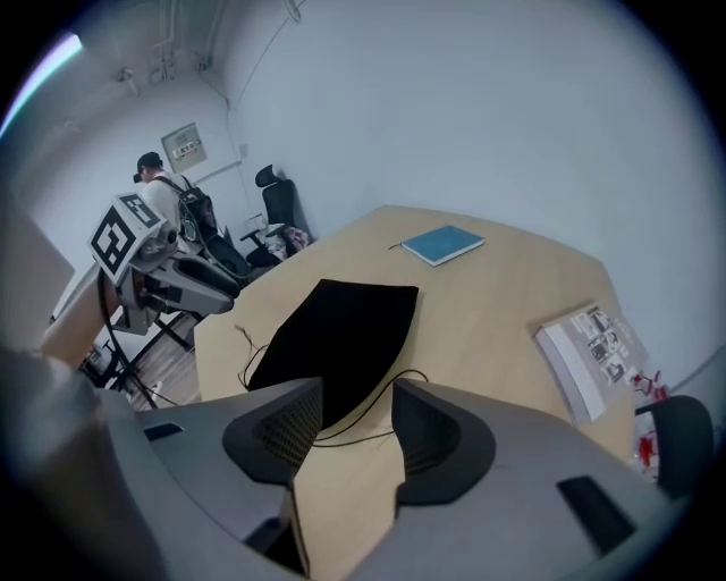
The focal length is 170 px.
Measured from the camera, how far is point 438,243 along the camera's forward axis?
1.489ft

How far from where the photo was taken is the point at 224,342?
1.130 feet

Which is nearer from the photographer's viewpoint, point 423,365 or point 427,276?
point 423,365

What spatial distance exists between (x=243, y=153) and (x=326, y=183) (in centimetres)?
163.6

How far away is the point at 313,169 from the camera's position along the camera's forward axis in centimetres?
107.5

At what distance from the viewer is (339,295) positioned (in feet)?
1.242

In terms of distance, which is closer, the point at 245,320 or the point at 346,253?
the point at 245,320

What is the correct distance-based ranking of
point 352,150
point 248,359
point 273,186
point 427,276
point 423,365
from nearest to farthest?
point 423,365 < point 248,359 < point 427,276 < point 352,150 < point 273,186

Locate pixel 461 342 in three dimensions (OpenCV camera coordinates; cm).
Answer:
(16.3, 7.7, 24.8)

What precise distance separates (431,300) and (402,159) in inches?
27.73

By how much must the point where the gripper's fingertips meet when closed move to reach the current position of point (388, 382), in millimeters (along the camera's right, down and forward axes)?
(48, 74, 121)

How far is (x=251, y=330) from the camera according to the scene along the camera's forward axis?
1.173 ft

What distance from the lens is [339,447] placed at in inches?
6.87

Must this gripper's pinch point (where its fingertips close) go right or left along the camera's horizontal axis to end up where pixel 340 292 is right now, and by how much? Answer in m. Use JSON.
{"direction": "left", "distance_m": 0.037}

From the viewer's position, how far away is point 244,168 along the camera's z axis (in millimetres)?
1677

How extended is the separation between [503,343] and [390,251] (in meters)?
0.361

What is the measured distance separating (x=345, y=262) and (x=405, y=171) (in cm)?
57.1

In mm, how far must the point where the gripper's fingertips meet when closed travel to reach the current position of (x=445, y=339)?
212

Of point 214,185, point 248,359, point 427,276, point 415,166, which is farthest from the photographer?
point 214,185

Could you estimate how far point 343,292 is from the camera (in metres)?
0.385

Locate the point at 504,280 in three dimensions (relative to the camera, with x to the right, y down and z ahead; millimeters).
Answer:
(323, -31, 316)

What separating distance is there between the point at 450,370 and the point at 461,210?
672 mm

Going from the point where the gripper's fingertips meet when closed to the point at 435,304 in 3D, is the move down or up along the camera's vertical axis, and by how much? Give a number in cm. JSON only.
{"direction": "up", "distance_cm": 3.3}

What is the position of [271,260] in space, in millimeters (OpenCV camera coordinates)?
(-798, -308, 1429)

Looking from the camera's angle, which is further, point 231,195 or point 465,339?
point 231,195

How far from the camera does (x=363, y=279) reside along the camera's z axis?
1.359 feet

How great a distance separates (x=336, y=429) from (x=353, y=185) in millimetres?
1132
